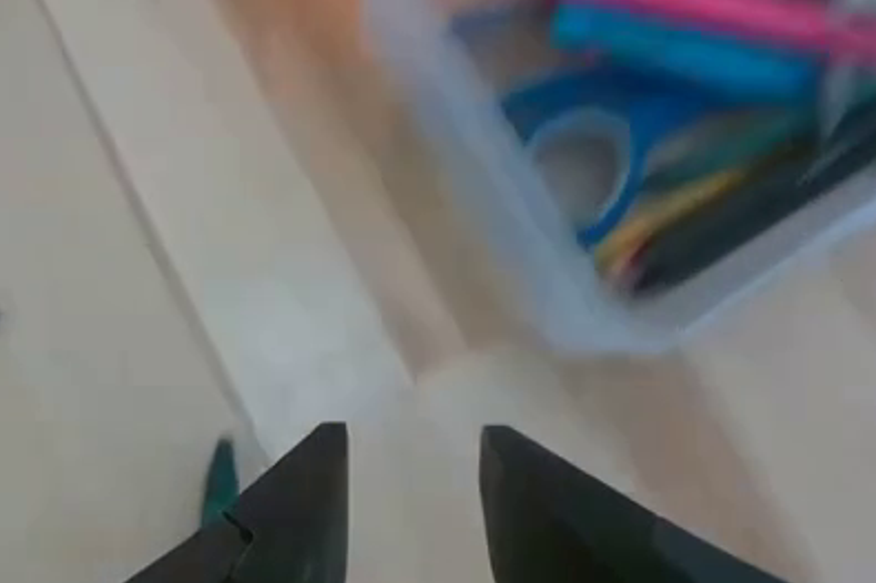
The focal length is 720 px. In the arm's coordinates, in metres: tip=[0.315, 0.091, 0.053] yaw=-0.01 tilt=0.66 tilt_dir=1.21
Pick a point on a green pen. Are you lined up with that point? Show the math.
Green pen: at (218, 479)
Spot straight below the gripper: (317, 474)
Gap right in the picture: about -0.024 m
Gap up in the picture: about -0.001 m
Picture right, in the arm's axes = (cos(yaw), sin(yaw)) = (cos(-0.01), sin(-0.01)) = (1.000, -0.010)
Picture up, in the arm's axes = (-sin(yaw), cos(yaw)) = (0.010, 1.000)
Move = gap right * picture right + gap up * picture up = -0.024 * (1.000, -0.010) + (-0.001) * (0.010, 1.000) = (-0.024, -0.001) m
Goal = tip + move = (0.315, 0.091) + (-0.024, -0.001) = (0.291, 0.090) m
Distance to move = sqrt((-0.024)^2 + (-0.001)^2) = 0.024 m
Lined up (within 0.02 m)? 0.024 >= 0.02, so no
